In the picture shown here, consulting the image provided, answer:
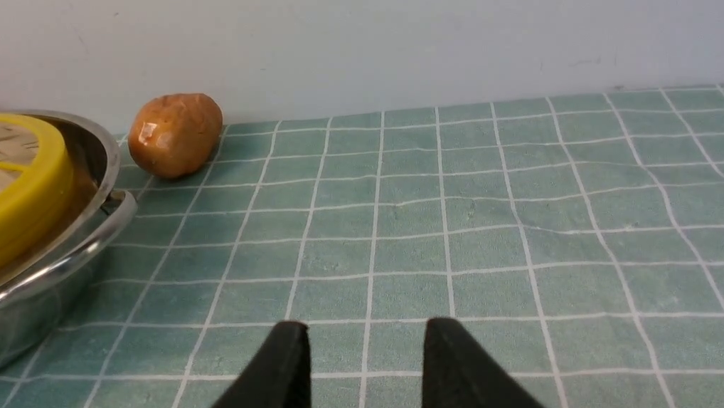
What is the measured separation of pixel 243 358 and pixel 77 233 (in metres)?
0.108

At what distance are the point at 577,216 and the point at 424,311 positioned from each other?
0.119 meters

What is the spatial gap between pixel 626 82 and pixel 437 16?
0.161 m

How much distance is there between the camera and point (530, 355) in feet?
1.020

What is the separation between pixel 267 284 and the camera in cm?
38.8

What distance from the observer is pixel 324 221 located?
435mm

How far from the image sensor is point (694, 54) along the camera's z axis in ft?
1.659

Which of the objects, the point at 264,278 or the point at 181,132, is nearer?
the point at 264,278

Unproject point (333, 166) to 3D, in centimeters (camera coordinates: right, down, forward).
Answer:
(-2.2, -2.9, 49.5)

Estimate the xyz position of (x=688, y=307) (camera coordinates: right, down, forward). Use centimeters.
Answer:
(15.9, 5.0, 32.1)

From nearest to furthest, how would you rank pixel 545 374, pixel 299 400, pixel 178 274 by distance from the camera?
pixel 299 400
pixel 545 374
pixel 178 274

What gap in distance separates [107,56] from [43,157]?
20.9 centimetres

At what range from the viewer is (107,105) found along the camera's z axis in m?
0.587

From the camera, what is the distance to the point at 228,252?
0.422 meters

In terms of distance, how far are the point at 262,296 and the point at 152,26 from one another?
282mm

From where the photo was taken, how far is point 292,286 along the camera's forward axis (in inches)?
15.07

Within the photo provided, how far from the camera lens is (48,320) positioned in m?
0.354

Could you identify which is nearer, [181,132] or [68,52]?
[181,132]

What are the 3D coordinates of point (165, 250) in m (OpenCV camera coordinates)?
(-0.133, 0.032, 0.434)

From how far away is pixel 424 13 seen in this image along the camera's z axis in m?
0.507

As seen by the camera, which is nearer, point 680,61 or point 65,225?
point 65,225

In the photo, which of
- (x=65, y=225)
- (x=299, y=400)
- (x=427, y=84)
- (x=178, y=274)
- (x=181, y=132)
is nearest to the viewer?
(x=299, y=400)

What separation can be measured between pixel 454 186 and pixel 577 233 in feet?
0.300
